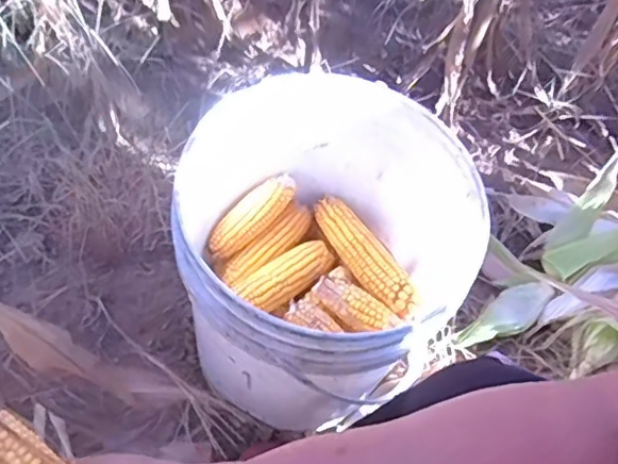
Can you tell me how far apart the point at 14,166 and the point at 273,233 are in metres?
0.500

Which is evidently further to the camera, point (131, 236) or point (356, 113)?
point (131, 236)

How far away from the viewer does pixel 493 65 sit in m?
1.226

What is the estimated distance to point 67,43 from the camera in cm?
107.2

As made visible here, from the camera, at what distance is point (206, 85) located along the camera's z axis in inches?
51.93

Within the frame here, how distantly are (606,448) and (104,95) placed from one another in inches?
39.82

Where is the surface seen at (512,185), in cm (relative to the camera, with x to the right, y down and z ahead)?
(35.6, -8.1, 111.0)

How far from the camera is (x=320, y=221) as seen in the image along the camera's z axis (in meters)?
0.811

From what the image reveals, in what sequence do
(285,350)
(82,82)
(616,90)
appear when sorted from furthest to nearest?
(616,90)
(82,82)
(285,350)

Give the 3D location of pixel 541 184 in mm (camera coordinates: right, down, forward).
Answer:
(406, -83, 1105)

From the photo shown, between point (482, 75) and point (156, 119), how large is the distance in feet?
2.119

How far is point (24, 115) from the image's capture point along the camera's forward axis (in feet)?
3.291

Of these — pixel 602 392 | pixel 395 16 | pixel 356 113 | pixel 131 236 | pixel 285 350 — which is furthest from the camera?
pixel 395 16

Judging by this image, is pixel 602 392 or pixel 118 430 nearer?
pixel 602 392

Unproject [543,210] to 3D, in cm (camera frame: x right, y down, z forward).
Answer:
(39.6, -3.7, 107.4)

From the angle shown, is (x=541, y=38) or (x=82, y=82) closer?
(x=82, y=82)

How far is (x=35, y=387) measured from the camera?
0.724m

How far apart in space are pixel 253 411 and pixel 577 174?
721 mm

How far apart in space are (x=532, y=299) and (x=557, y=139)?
1.146 ft

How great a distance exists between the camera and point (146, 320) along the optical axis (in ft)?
2.978

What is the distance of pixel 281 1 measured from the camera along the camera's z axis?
4.471 ft

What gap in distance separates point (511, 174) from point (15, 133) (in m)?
0.851

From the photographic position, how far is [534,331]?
94.2 centimetres
